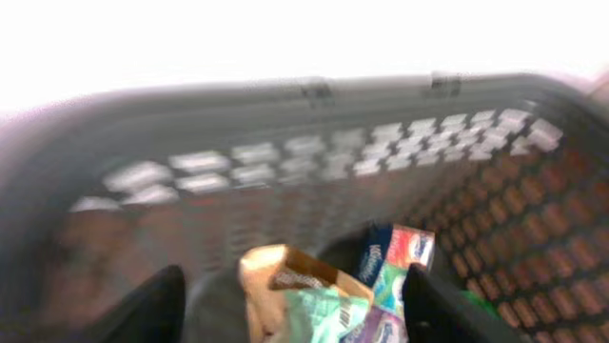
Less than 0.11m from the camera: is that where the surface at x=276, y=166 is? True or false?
false

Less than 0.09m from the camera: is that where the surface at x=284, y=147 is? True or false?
false

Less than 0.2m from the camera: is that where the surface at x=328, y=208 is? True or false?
false

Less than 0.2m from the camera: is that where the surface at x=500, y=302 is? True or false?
false

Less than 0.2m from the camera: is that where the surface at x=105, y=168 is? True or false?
true

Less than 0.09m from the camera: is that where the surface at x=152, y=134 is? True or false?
false

